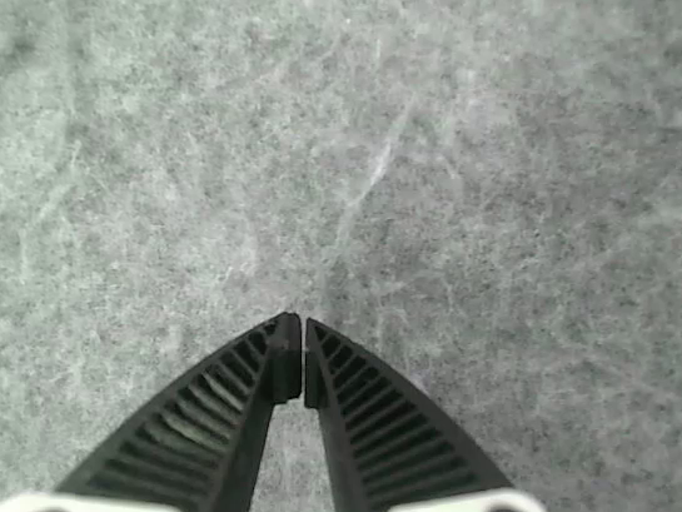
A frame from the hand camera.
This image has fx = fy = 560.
Prompt: When you look at this picture and think about how far things are from the camera, which would you say is nearer, the point at <174, 178> or the point at <349, 446>?
Response: point at <349, 446>

Prompt: Please identify which of the point at <170, 436> and the point at <314, 490> is nearest the camera.
Response: point at <170, 436>

Prompt: What depth would a depth sensor at the camera report for the point at <502, 336>, in cm?
Response: 13.3

Prompt: Please estimate how far the point at <164, 235> lies from the point at <174, 178>. [cm]
Response: 1.5

Prompt: Camera distance of the point at <427, 133>, in cm?
Response: 13.8

Prompt: How far is the point at <164, 235> from where the picture was taken, in cm?
Response: 14.5

Prompt: Estimate the true distance between the point at <314, 490> and the point at <170, 436>. [cm]
Response: 5.7

